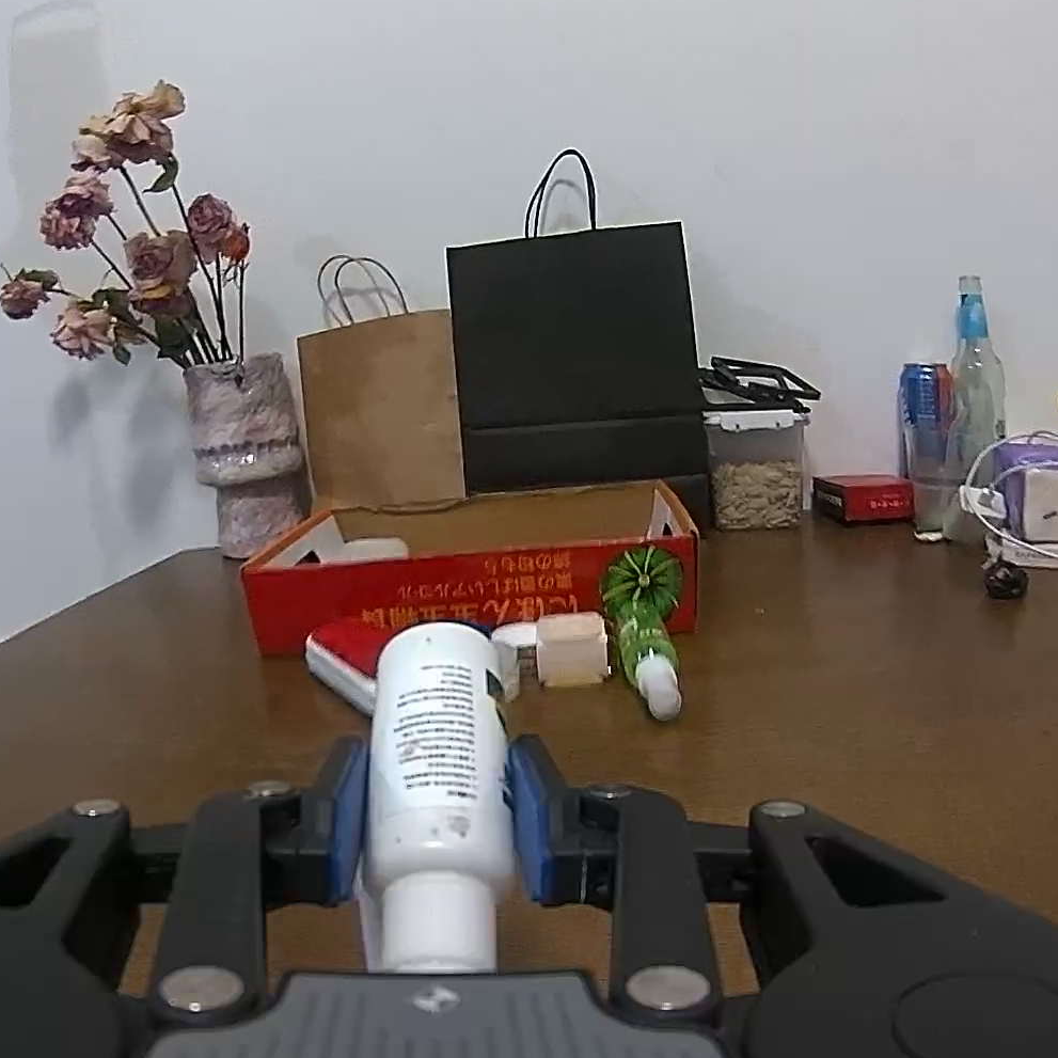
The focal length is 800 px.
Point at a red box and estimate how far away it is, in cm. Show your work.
Position in the image: (510, 555)
Opposite edges: (242, 582), (696, 554)
Apparent size = sqrt((696 - 242)^2 + (582 - 554)^2) = 455 px
Physical size ≈ 32.2 cm
Depth = focal length * physical size / apparent size = 800 * 32.2 / 455 = 56.6 cm
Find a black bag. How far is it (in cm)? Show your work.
Position in the image: (575, 344)
Opposite edges: (453, 352), (694, 332)
Apparent size = sqrt((694 - 453)^2 + (352 - 332)^2) = 242 px
Physical size ≈ 24.9 cm
Depth = focal length * physical size / apparent size = 800 * 24.9 / 242 = 82.3 cm
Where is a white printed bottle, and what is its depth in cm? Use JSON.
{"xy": [439, 831], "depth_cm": 11.6}
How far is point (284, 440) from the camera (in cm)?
92.1
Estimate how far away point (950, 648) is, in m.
0.434
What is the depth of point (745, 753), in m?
0.365
